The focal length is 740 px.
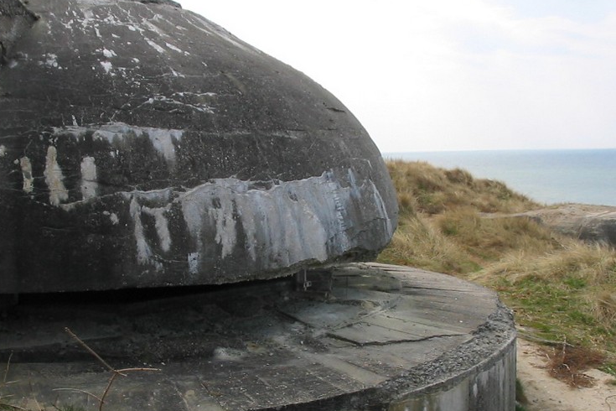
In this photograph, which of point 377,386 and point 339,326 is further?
point 339,326

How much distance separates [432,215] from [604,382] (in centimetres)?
851

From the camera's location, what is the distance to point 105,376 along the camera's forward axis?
3.24m

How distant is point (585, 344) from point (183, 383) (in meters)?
4.26

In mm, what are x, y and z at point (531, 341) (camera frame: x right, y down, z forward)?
(1907, 1162, 6361)

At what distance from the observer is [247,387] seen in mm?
3219

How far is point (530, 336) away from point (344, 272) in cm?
201

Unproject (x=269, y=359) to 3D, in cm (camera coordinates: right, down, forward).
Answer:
(-19, 75, 359)

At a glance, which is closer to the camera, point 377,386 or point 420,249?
point 377,386

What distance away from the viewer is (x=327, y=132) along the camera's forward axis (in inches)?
162

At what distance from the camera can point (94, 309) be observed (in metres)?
3.71

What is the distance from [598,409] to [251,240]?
3030mm

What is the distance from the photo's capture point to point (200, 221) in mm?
3383

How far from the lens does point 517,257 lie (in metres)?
9.45

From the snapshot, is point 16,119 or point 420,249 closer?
point 16,119

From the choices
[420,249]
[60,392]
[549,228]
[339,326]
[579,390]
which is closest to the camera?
[60,392]

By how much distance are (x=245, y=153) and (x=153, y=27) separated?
35.9 inches

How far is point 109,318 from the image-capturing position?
3676mm

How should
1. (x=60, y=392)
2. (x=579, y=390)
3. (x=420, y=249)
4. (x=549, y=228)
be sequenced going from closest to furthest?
1. (x=60, y=392)
2. (x=579, y=390)
3. (x=420, y=249)
4. (x=549, y=228)

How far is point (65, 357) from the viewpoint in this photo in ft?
11.0

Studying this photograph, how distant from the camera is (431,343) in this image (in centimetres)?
399

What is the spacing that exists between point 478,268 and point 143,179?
7.12 metres

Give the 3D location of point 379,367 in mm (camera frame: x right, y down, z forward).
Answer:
(342, 778, 3552)
